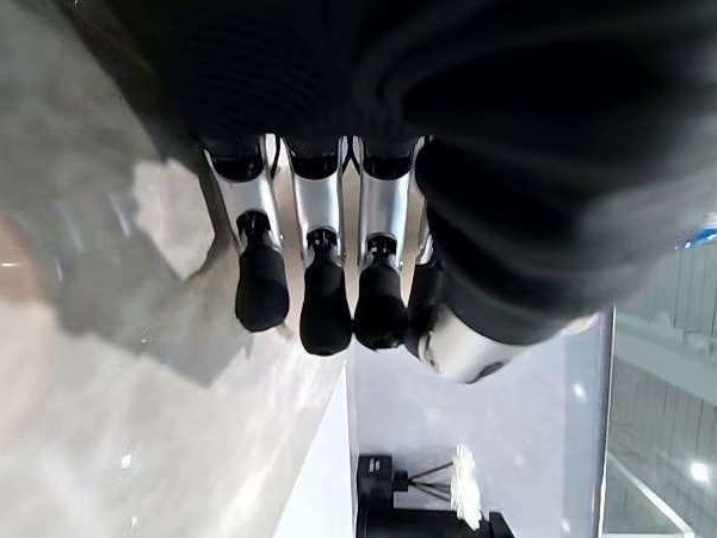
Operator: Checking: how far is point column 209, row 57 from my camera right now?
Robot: 6.8 centimetres
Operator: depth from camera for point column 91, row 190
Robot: 7.4 centimetres
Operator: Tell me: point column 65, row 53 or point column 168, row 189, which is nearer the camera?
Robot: Point column 65, row 53
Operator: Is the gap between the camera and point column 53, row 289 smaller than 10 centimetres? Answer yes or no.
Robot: Yes
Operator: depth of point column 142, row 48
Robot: 8.2 centimetres
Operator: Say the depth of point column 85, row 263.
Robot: 7.2 centimetres
